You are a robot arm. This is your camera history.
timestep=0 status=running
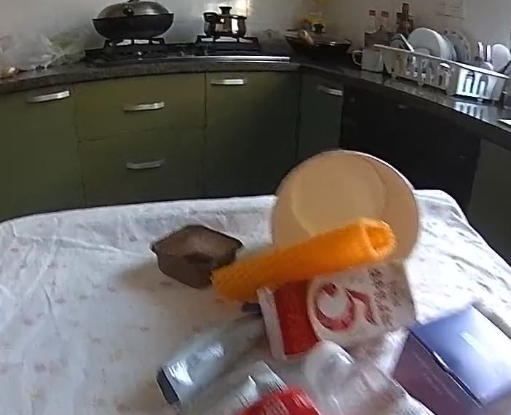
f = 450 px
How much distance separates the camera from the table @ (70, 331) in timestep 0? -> 33 centimeters
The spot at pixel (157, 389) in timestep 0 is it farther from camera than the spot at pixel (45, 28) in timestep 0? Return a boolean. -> false
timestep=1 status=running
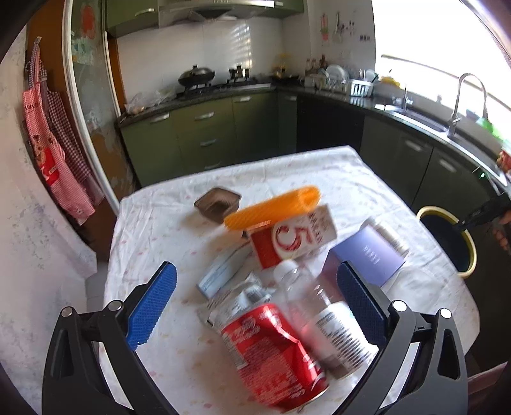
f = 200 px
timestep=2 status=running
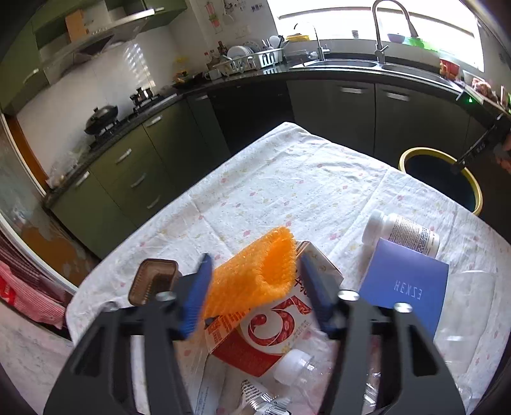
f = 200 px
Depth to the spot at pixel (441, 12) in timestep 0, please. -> 164 centimeters
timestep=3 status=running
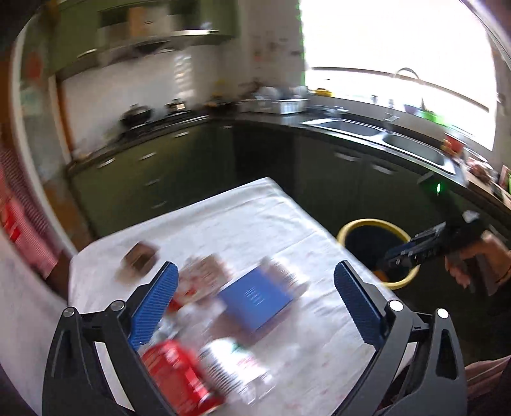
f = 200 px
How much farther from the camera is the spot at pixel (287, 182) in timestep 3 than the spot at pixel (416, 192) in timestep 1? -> 50 centimeters
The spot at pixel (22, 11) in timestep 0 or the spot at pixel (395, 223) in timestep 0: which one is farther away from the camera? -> the spot at pixel (22, 11) in timestep 0
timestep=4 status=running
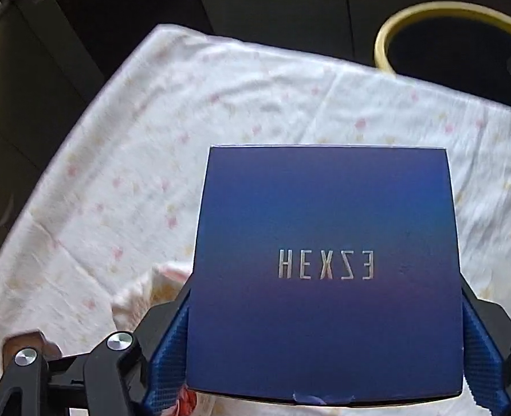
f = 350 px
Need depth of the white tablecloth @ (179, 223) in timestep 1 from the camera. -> 35 centimeters
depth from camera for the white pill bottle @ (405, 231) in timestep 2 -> 15 centimeters
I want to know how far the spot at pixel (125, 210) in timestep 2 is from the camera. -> 118 centimeters
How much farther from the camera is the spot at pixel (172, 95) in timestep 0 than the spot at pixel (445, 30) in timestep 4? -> 115 centimeters
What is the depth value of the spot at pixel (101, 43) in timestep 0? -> 181 centimeters
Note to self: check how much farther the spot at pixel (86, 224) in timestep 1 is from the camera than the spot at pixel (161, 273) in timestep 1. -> 73 centimeters
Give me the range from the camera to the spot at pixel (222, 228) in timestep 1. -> 33 centimeters
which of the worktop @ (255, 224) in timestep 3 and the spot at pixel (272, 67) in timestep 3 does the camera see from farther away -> the spot at pixel (272, 67) in timestep 3
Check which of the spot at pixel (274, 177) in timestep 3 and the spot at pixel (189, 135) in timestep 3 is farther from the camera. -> the spot at pixel (189, 135) in timestep 3
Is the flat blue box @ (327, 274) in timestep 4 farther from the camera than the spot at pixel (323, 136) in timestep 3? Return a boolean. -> false
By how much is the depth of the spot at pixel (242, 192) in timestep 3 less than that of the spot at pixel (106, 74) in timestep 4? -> 73 centimeters
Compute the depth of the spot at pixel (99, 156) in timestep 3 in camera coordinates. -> 106 centimeters
